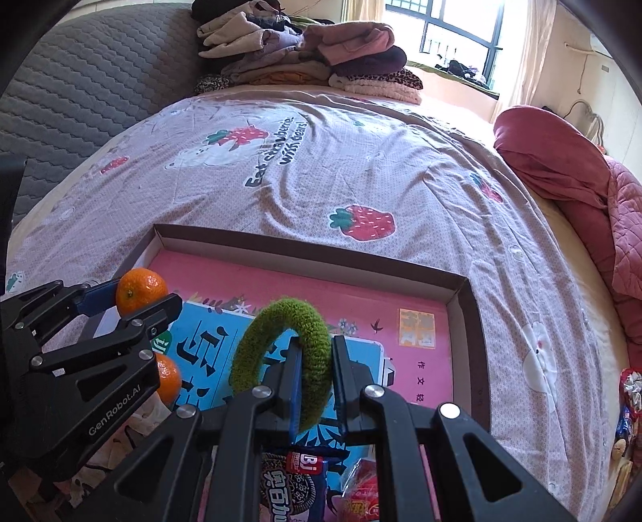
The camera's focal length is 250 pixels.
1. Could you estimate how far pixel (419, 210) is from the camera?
28.2 centimetres
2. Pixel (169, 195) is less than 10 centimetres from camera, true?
No
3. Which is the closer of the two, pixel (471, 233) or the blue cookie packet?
The blue cookie packet
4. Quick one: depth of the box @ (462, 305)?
17.8 centimetres
